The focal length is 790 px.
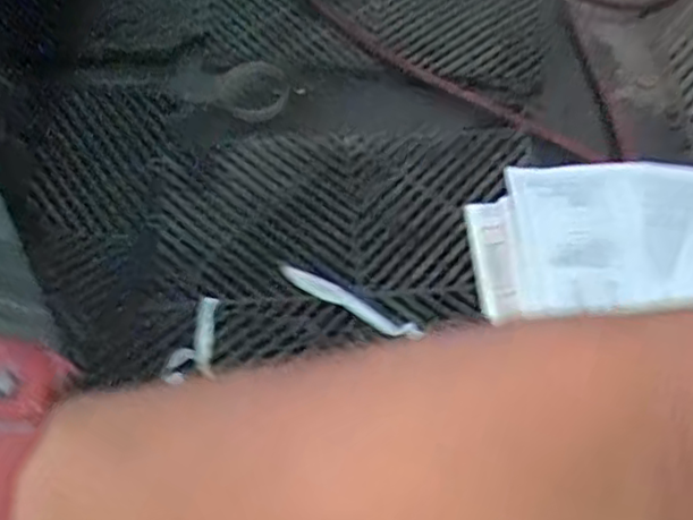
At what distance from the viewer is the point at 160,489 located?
0.213 m

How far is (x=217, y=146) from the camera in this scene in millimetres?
832

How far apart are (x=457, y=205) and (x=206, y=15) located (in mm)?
382

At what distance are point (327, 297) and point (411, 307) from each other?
80 mm

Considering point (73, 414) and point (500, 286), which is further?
point (500, 286)

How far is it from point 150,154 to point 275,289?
21.5cm

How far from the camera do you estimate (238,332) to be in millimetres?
713

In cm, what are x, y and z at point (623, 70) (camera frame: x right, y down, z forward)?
(35.0, -23.9, 101.4)

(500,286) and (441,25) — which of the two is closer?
(500,286)

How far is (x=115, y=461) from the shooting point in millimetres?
212

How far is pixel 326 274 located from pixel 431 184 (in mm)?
156

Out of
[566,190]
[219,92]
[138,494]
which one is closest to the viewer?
[138,494]

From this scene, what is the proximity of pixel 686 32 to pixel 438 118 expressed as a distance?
1.070ft

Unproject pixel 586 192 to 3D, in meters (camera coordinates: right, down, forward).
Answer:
(0.241, -0.068, 0.799)

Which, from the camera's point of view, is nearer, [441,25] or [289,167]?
[289,167]

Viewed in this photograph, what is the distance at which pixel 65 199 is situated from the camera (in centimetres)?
78.6

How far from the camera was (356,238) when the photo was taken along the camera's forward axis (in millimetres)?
788

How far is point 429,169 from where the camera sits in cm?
83.4

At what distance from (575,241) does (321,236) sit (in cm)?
24.7

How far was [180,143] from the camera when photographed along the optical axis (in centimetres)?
83.1

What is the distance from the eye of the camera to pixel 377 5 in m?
0.981

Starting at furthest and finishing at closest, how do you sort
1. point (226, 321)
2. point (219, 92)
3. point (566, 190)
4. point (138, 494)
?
1. point (219, 92)
2. point (566, 190)
3. point (226, 321)
4. point (138, 494)

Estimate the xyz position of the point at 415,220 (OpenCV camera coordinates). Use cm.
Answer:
(7.0, -4.0, 80.1)
